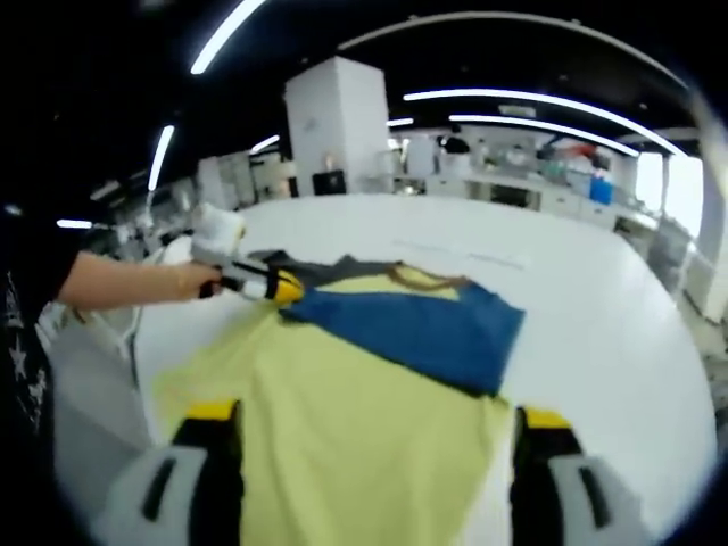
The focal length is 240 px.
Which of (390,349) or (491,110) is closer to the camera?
(390,349)

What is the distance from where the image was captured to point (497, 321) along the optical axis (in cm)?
26.3

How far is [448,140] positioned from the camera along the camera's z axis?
3.474m

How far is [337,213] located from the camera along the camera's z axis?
0.890 meters

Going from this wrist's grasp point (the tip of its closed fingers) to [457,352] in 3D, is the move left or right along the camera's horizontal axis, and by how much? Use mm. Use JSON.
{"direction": "right", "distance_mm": 75}

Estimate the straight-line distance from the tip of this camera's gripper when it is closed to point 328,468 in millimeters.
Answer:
91

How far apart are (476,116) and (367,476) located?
23.357 feet

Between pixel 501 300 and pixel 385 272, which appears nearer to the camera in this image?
pixel 501 300

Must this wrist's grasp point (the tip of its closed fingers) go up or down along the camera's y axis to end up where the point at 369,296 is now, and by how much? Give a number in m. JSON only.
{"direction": "up", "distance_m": 0.053}

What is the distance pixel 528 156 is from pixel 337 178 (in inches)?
193.64

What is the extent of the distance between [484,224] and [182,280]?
2.341 feet

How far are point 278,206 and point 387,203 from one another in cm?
78.7

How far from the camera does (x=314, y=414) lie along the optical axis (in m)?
0.189

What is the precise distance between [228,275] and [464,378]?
0.305m

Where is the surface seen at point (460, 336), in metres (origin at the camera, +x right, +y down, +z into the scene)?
(0.096, 0.046, 0.252)

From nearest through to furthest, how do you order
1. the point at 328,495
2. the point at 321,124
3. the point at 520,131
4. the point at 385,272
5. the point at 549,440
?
the point at 549,440
the point at 328,495
the point at 385,272
the point at 321,124
the point at 520,131

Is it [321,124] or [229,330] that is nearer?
[229,330]

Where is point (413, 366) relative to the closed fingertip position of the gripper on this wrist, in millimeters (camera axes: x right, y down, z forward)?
(28, 16, 98)

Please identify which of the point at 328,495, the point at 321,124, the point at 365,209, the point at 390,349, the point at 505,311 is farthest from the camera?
the point at 321,124

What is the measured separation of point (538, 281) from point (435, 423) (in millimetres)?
316

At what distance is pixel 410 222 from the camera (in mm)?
678

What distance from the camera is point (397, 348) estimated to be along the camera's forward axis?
0.250 m

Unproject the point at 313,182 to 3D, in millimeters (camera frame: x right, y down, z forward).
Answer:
(-741, -1371, 2634)

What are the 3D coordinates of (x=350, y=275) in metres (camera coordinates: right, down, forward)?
(-0.039, -0.031, 0.403)

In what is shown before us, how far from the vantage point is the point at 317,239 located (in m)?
0.628

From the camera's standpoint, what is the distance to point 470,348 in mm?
231

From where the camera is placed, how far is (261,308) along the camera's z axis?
0.344 metres
